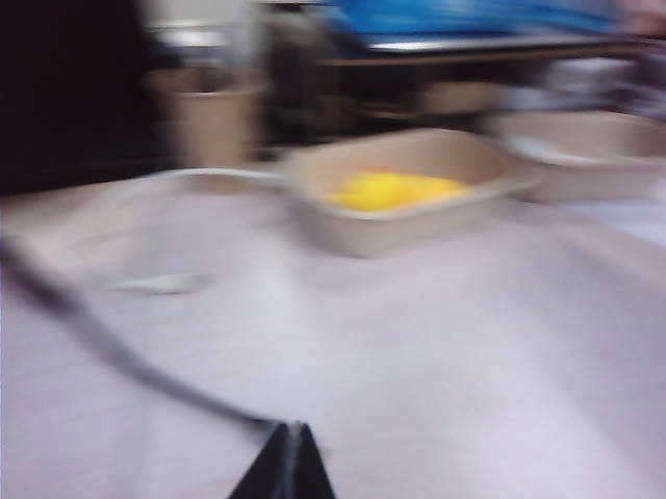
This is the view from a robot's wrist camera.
### Need depth of the yellow doll mass at (x=389, y=189) from the camera. (in inches) Return JSON.
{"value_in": 14.5}

### Need depth of the surface at (x=535, y=390) from the camera. (in inches) Return JSON.
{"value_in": 10.2}

### Need depth of the surface at (x=584, y=99) from the camera. (in inches) Return JSON.
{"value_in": 20.1}

### Need depth of the surface at (x=85, y=414) from the camera. (in inches) Return JSON.
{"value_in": 9.2}

### Need depth of the surface at (x=71, y=404) from the camera. (in inches) Return JSON.
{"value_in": 9.4}

### Need depth of the surface at (x=28, y=94) from the camera. (in inches) Return JSON.
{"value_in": 12.0}

### Which has the lower depth value, the surface at (x=121, y=141) or the surface at (x=502, y=453)? Return JSON.
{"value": "surface at (x=502, y=453)"}

